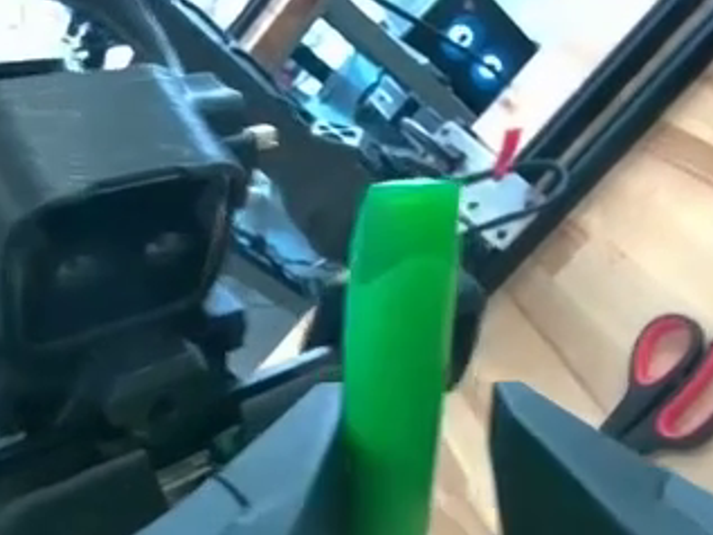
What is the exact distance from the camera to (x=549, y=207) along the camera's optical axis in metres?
0.534

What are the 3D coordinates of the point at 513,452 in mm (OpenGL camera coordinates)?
(20, -24, -92)

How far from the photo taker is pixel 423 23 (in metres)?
1.737

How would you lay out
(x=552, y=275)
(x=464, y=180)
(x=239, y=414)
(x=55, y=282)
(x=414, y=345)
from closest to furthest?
(x=414, y=345)
(x=55, y=282)
(x=239, y=414)
(x=552, y=275)
(x=464, y=180)

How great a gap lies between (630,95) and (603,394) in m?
0.221

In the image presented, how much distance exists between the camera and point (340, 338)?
191 mm

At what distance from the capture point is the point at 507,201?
0.554 metres

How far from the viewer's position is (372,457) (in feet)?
0.287

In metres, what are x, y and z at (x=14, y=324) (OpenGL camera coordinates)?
(-0.063, -0.011, -0.135)

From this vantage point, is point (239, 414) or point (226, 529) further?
point (239, 414)

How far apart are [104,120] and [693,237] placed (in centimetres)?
39.6

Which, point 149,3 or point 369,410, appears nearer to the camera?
point 369,410

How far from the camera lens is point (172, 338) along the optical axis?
0.157 meters

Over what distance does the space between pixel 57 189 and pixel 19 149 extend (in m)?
0.013

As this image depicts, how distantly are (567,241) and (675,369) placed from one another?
151 mm

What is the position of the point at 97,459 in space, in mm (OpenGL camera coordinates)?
(-51, -38, -145)

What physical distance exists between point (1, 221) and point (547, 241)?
45.9cm

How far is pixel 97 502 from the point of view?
0.430ft

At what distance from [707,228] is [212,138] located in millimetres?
380

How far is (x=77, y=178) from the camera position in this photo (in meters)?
0.129

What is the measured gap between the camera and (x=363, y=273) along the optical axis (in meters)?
0.086

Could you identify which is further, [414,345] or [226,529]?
[414,345]

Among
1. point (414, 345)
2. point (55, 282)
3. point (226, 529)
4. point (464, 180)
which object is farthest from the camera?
point (464, 180)
